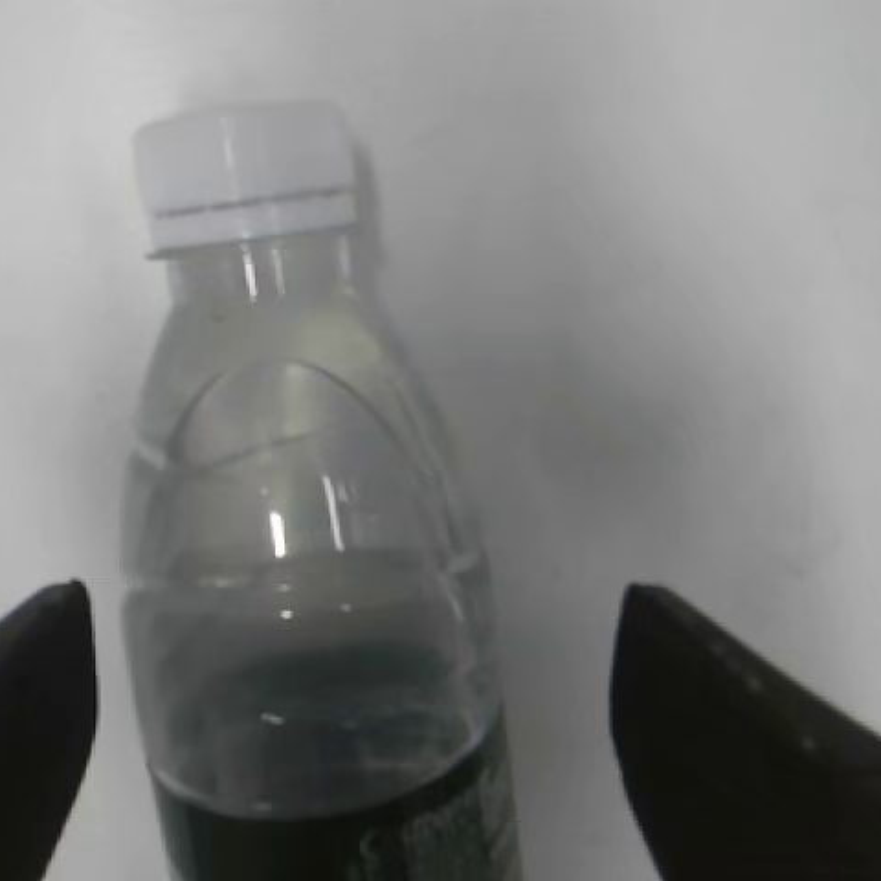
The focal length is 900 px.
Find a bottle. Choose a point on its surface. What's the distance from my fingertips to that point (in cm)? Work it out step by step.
Where the fingertips would meet: at (351, 674), depth ≈ 12.0 cm
Bottle: at (307, 615), depth ≈ 13.0 cm
Forward = object depth − fingertip depth = 13.0 − 12.0 = 1.0 cm
Right of the fingertips ≈ -0.6 cm
Down from the fingertips ≈ -0.5 cm
Straight-line distance = √(forward² + right² + down²) = √(1.0² + (-0.6)² + (-0.5)²) = 1.3 cm
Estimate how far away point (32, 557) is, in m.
0.18
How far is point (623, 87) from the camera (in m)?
0.16
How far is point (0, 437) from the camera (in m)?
0.17
